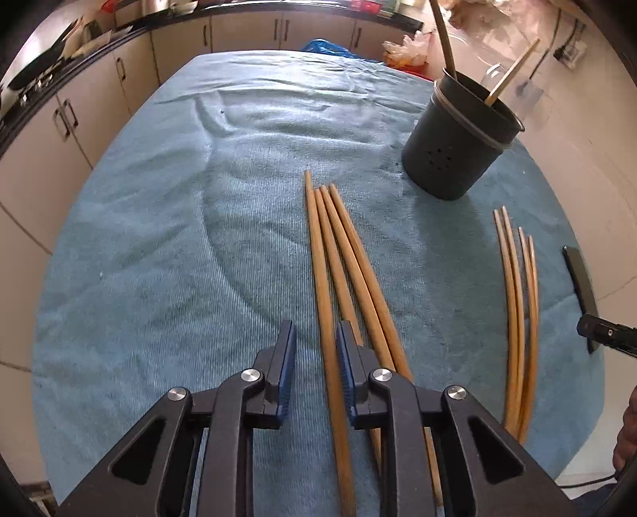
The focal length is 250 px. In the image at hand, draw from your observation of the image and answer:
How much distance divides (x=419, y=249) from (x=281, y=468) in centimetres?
16.8

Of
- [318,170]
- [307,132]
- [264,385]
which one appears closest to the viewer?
[264,385]

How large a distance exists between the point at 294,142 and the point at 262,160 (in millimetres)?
38

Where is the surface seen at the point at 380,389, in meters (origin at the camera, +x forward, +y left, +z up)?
(0.071, -0.021, -0.041)

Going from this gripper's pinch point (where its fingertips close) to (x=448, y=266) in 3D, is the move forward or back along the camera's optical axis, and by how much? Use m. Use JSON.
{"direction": "forward", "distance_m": 0.035}

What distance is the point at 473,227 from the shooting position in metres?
0.19

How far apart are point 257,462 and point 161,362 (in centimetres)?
7.4

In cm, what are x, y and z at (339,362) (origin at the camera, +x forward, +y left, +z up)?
(12.1, -1.2, -5.1)

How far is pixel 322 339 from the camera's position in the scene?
12.8 centimetres

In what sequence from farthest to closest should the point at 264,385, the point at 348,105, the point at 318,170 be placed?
1. the point at 348,105
2. the point at 318,170
3. the point at 264,385

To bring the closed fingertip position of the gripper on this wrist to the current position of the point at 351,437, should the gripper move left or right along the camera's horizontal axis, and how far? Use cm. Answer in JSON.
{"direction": "right", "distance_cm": 1.9}

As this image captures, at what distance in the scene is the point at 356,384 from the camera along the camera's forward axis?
2.86 inches

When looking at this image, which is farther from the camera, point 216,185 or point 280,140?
point 280,140

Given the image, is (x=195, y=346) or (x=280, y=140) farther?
(x=280, y=140)

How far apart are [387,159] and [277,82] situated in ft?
0.63

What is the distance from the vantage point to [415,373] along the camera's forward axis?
0.13 m

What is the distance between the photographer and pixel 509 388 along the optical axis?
0.12m

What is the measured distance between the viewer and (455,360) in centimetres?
13.4

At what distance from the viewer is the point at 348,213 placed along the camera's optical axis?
0.17 metres

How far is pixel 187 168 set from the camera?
167 millimetres

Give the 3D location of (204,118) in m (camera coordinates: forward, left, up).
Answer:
(0.200, 0.116, 0.151)

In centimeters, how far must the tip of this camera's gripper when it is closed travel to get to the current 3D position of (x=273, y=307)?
2.6

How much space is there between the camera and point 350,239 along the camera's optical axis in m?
0.16

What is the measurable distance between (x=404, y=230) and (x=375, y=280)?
0.171 ft

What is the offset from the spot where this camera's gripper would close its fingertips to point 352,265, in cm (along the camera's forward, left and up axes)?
(1.8, -2.2, 3.5)

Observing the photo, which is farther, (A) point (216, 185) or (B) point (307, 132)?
(B) point (307, 132)

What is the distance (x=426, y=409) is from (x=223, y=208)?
0.16m
